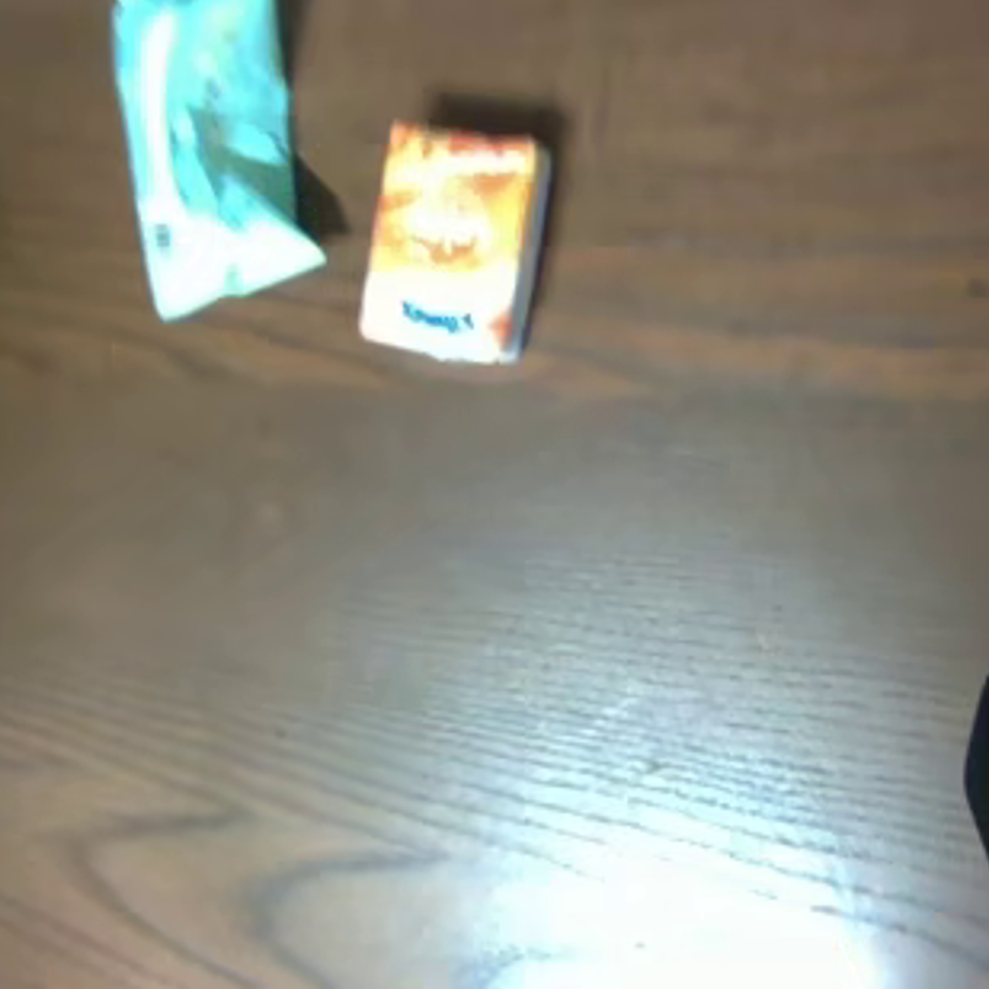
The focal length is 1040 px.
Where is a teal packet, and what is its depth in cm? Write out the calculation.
Location: (225, 241)
Edge pixels: (128, 150), (286, 122)
Size in pixels = √((286 − 128)² + (150 − 122)²) = 160 px
True size ≈ 6.0 cm
Distance from the camera = focal length × true size ÷ size in pixels = 1040 × 6.0 ÷ 160 = 39.0 cm
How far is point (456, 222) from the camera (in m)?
0.35
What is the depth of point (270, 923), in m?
0.43
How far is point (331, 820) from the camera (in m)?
0.41
